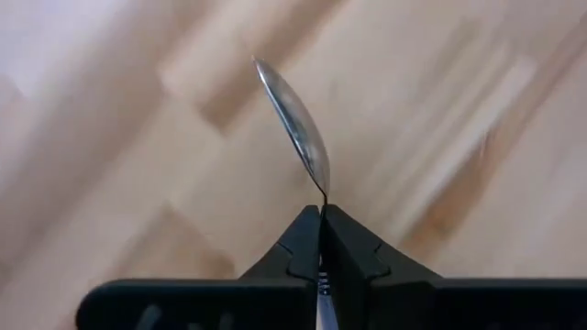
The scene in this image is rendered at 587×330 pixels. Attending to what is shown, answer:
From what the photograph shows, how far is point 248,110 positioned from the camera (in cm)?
13.1

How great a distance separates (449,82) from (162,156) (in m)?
0.129

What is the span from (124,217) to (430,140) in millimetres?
137

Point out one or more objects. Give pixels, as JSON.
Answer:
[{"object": "silver bowl", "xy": [298, 124]}]

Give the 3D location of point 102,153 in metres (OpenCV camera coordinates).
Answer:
(-0.087, -0.007, 0.133)

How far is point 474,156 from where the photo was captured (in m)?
0.125

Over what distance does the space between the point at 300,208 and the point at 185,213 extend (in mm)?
50

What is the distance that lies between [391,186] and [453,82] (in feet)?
0.173

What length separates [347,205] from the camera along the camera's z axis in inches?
4.96

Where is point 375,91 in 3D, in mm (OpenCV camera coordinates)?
(35, -33, 129)

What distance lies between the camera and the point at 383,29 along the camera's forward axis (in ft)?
0.427

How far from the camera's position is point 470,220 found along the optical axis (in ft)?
0.403

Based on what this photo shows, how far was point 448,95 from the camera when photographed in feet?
0.416

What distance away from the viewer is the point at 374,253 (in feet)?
0.224

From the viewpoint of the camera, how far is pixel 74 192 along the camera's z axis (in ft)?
0.435
